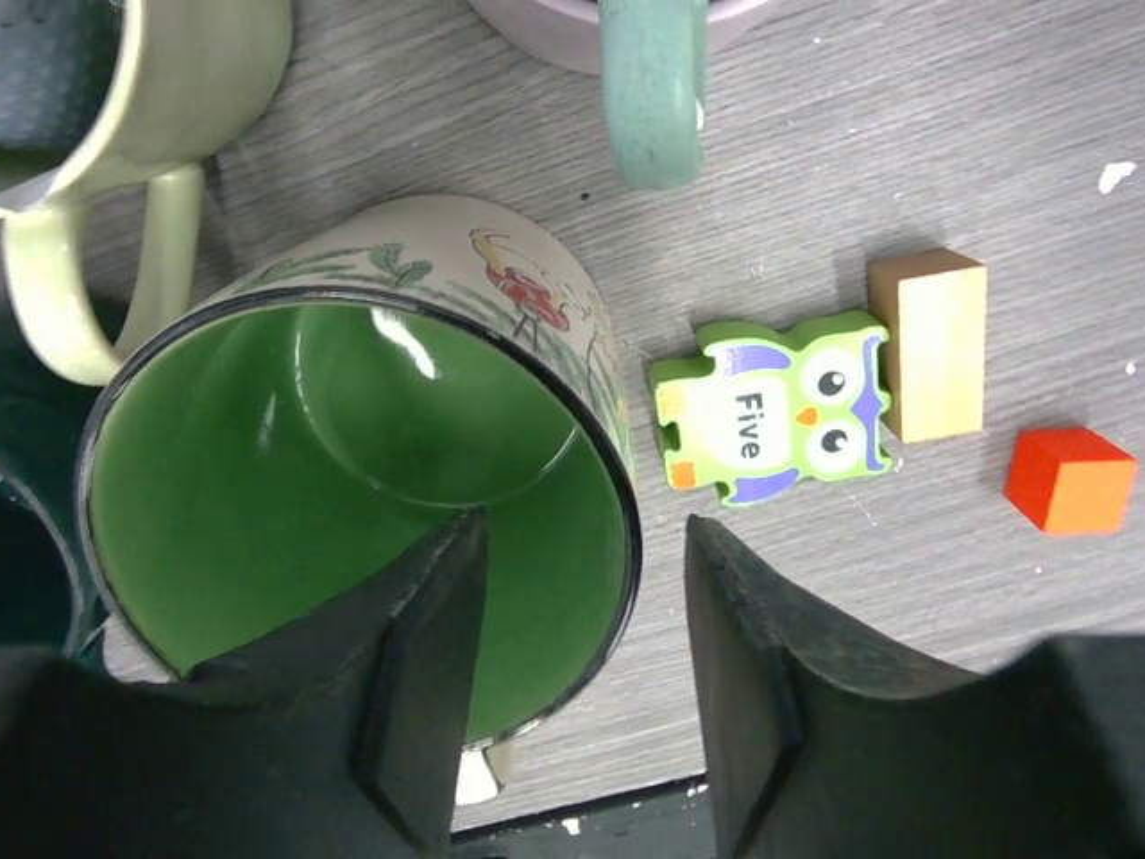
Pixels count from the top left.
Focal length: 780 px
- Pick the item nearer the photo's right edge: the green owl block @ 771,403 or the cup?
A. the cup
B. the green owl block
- B
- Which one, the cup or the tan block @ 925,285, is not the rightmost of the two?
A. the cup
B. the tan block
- A
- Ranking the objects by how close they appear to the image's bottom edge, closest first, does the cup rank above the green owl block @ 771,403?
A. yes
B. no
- B
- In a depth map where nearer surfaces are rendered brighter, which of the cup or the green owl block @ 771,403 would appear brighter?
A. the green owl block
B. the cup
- B
